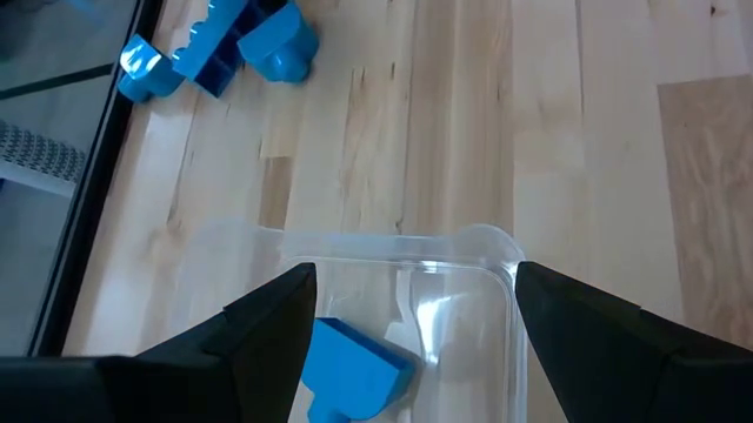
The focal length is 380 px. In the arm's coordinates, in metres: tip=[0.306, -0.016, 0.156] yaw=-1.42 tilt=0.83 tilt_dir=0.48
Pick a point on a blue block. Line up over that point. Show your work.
Blue block: at (150, 80)
Spot straight below the gripper: (477, 336)
Offset right in the picture ≈ -0.292 m
Offset up in the picture ≈ 0.257 m
Picture right, in the arm's axes = (cos(yaw), sin(yaw)) = (cos(-1.42), sin(-1.42)) = (0.150, -0.989)
Picture up, in the arm's axes = (-sin(yaw), cos(yaw)) = (0.989, 0.150)
Move = offset right * picture right + offset up * picture up = -0.292 * (0.150, -0.989) + 0.257 * (0.989, 0.150) = (0.210, 0.327) m
Goal = tip + move = (0.306, -0.016) + (0.210, 0.327) = (0.516, 0.311) m
Length of the move = sqrt(0.210^2 + 0.327^2) = 0.389 m
Lined up already (within 0.02 m)? 0.389 >= 0.02, so no
